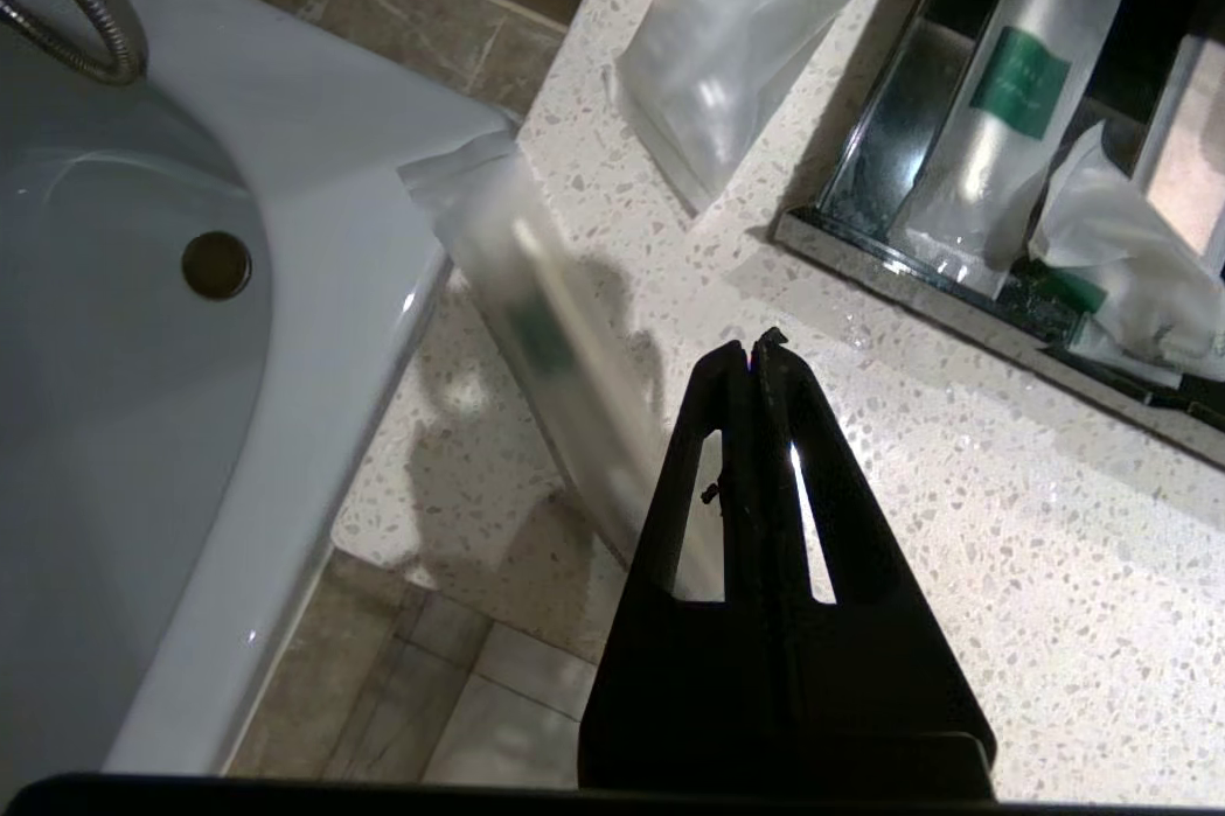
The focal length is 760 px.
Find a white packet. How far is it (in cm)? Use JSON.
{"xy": [1166, 312], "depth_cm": 23.3}
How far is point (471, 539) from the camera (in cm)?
26.5
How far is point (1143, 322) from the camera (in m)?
0.240
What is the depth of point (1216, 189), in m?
0.252
